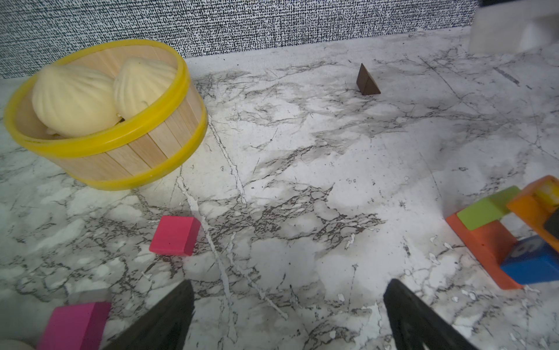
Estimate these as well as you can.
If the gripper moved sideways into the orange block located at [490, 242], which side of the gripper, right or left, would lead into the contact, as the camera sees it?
right
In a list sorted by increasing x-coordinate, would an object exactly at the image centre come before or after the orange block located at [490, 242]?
before
